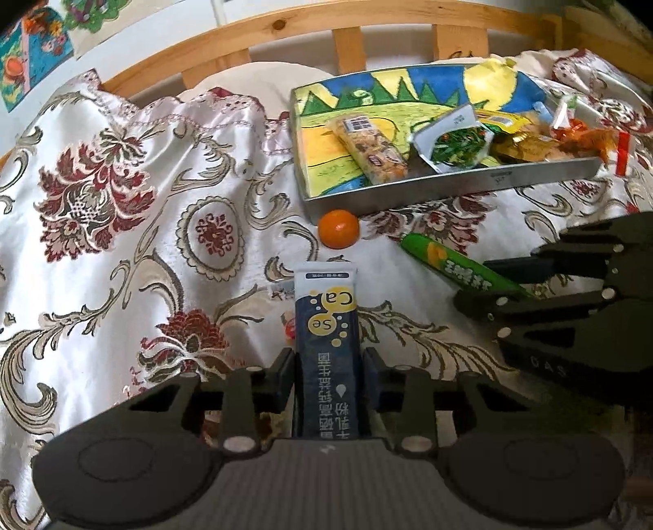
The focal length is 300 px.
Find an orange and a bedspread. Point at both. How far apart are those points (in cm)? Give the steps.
Orange: pixel (338, 228), depth: about 23.1 cm
Bedspread: pixel (122, 244), depth: about 24.4 cm
Offset in the image plane: about 20.9 cm
Depth offset = 24.4 - 23.1 = 1.3 cm
Total distance = sqrt(offset in the image plane^2 + depth offset^2) = sqrt(20.9^2 + 1.3^2) = 20.9 cm
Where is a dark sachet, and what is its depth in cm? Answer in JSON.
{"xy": [326, 326], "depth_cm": 15.7}
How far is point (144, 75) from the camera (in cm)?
34.9
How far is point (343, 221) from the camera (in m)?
0.232
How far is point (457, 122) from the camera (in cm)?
24.3
